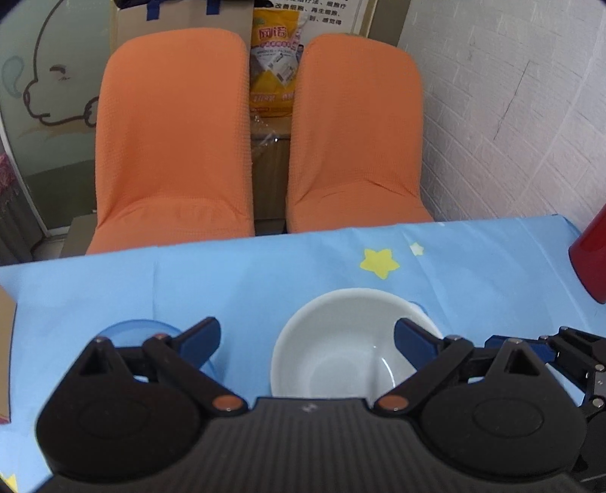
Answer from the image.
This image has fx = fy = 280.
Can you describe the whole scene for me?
A table covered in a light blue cloth with star shapes holds a white bowl, and a dark gripper reaches in from the bottom of the view. Two chairs with orange covers stand on the far side of the table. Behind them are a yellow package, a white brick-patterned wall and a glass panel with a cartoon drawing.

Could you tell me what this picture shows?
It shows a black robotic gripper over a table with a light blue cloth and a white bowl, with two orange-covered chairs behind it.

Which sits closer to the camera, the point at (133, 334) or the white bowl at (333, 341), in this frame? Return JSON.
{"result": "point at (133, 334)"}

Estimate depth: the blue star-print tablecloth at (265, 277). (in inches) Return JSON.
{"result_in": 8.9}

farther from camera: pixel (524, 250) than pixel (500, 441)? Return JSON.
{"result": true}

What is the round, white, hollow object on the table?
It is a bowl.

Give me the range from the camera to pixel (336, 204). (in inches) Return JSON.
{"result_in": 26.6}

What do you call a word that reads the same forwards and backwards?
A palindrome

